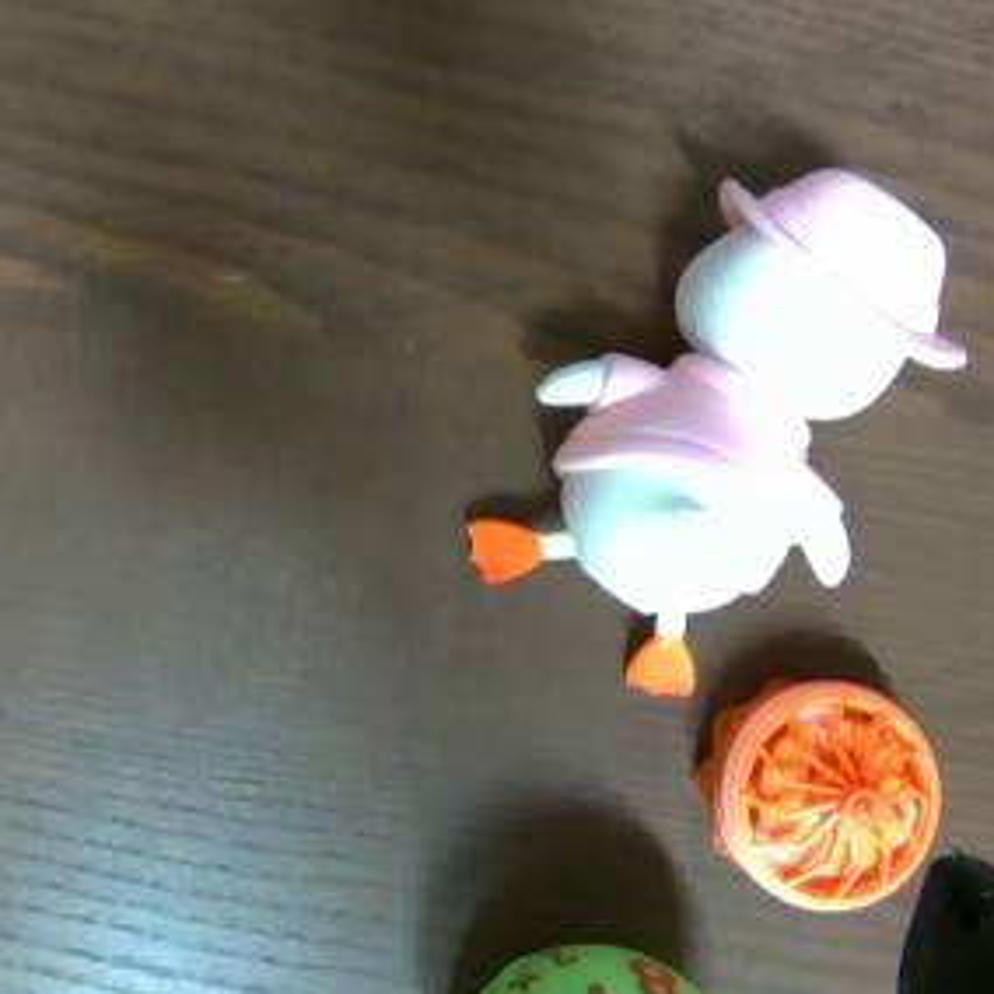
If the duck at 698,498 had to be moved to sit on the centre marker, should it go left or right?
Answer: Left
If the robot turned its wrist camera as little as possible so that the small orange wheel at 820,778 just slipped out of view, would it turn right or left?
Answer: Left
